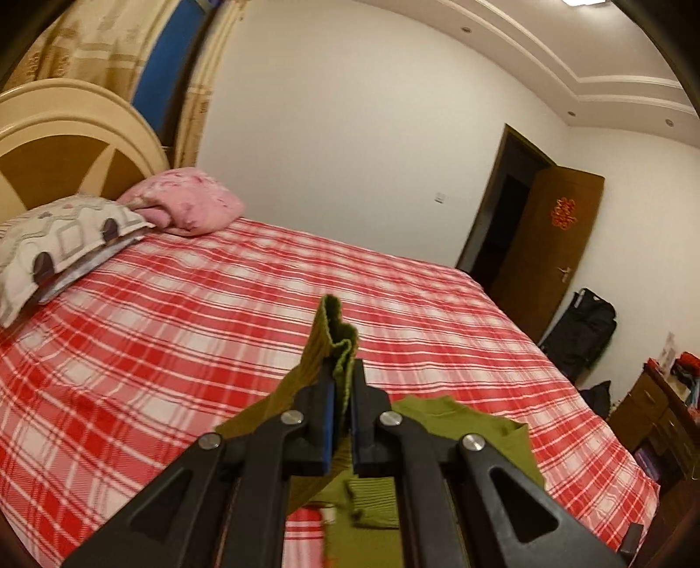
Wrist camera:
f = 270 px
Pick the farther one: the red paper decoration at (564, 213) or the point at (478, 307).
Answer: the red paper decoration at (564, 213)
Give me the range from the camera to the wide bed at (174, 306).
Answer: 48 centimeters
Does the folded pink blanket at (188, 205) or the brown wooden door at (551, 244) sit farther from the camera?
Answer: the brown wooden door
